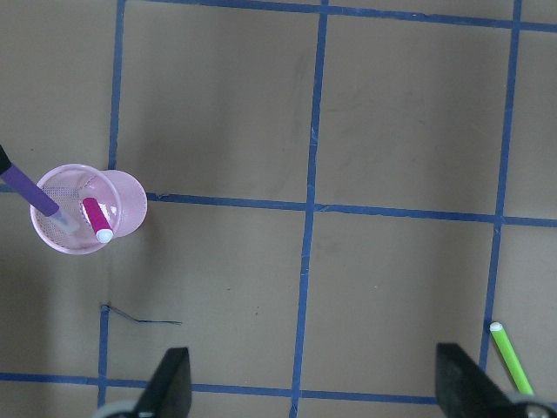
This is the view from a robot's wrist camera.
The camera's distance to the spot at (137, 225) comes out to 486 mm.
From the lens, the spot at (269, 43) is about 489 mm away.
Along the camera's viewing axis, the spot at (264, 27) is 487 mm out.
The actual distance between the spot at (358, 230) and the spot at (269, 43) is close to 253 mm.
From the lens, the spot at (55, 369) is about 511 mm away.
Ranking the spot at (461, 370) and the spot at (358, 230) by depth, the farther comes out as the spot at (358, 230).
